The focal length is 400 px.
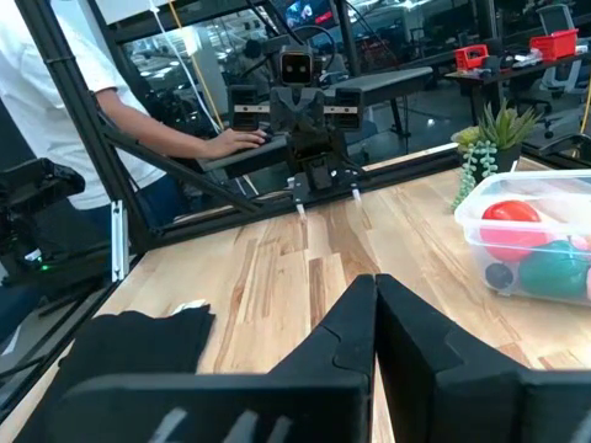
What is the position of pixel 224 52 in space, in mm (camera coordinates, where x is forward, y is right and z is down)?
(3558, -603, -1471)

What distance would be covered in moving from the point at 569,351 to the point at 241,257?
1.509 feet

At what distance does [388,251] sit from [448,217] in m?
0.12

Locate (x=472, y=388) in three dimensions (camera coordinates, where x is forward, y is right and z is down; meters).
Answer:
(0.044, 0.021, 0.019)

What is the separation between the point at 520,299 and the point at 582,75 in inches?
144.66

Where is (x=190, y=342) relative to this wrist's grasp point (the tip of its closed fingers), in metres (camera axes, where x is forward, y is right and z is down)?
(0.331, -0.133, 0.110)

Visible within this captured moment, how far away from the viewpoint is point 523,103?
3.56 metres

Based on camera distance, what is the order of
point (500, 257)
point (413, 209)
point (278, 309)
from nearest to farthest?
point (500, 257) → point (278, 309) → point (413, 209)

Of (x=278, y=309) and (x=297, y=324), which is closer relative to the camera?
(x=297, y=324)

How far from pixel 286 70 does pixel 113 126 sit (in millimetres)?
340

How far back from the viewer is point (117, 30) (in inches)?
139.74

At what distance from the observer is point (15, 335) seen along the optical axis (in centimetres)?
169.8

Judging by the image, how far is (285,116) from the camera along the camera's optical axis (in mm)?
549

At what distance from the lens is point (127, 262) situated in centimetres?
72.5

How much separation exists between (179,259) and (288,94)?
0.34 m

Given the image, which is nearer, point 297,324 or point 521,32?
point 297,324

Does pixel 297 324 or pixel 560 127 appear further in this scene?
pixel 560 127

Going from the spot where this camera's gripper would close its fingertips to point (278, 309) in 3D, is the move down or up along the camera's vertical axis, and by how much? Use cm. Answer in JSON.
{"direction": "down", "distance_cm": 8.2}

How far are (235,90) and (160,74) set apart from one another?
344.1 cm

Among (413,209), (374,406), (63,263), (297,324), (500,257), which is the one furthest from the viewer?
(63,263)

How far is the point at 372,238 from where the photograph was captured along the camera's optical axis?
22.17 inches

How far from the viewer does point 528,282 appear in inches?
13.05

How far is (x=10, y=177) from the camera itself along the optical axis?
0.84 m

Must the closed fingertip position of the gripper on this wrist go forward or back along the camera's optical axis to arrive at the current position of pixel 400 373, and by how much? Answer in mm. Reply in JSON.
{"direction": "back", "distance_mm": 32}

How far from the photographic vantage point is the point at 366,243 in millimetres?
556

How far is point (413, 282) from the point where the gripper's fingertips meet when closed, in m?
0.34

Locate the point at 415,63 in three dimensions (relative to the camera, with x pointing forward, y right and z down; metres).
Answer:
(3.573, 1.106, -1.455)
